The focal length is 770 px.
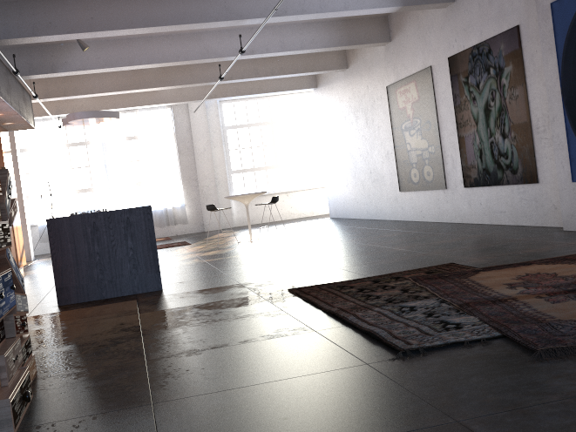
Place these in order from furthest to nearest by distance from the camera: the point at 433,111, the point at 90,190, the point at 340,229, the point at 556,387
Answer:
1. the point at 90,190
2. the point at 340,229
3. the point at 433,111
4. the point at 556,387

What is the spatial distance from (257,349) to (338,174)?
49.1 ft

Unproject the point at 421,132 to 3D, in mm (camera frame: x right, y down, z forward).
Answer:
(2402, -1500, 13878)

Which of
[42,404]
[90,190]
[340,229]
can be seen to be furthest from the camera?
[90,190]

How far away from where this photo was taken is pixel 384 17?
48.2 ft

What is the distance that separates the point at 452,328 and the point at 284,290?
2.97 metres

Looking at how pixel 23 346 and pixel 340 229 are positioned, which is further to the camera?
pixel 340 229

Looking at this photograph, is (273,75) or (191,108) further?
(191,108)

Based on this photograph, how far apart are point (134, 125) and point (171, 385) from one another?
61.7ft

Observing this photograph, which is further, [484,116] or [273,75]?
[273,75]

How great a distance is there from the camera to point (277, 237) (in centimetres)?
1538

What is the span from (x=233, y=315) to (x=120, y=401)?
7.62 feet

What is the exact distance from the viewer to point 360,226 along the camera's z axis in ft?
50.9

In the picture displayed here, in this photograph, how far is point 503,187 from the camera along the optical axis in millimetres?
11205

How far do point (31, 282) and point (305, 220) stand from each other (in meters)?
9.90

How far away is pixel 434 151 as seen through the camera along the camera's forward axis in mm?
13424

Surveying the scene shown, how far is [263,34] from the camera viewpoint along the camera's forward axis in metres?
14.2

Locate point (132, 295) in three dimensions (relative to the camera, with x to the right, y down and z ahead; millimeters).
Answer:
(-1717, 878, 8518)

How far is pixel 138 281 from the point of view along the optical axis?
8.64 meters

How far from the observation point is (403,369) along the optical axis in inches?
149

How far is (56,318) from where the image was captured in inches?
293

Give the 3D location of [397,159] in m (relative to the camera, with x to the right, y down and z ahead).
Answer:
(2.17, -1.11, 15.24)

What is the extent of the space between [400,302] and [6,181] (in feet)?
9.24
